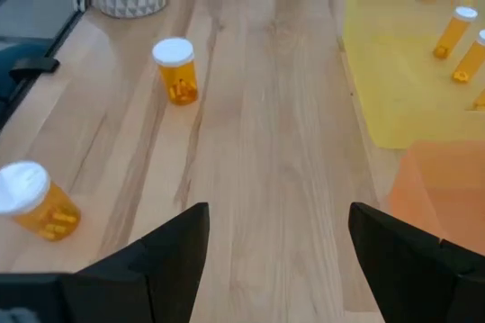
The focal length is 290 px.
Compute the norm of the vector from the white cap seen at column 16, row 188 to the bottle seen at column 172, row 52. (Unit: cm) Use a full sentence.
A straight line from the white cap seen at column 16, row 188 to the bottle seen at column 172, row 52 would be 19.4 cm long.

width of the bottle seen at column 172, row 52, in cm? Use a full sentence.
The physical width of the bottle seen at column 172, row 52 comes out to 3.6 cm.

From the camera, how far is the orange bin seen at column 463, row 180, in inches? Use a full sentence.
From where the picture was taken, the orange bin seen at column 463, row 180 is about 11.3 in away.

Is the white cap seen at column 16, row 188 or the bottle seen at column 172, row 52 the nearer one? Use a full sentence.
Of the white cap seen at column 16, row 188 and the bottle seen at column 172, row 52, the one in front from the camera's view is the white cap.

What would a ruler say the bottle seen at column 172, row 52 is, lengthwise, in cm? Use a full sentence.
End to end, the bottle seen at column 172, row 52 spans about 7.5 cm.

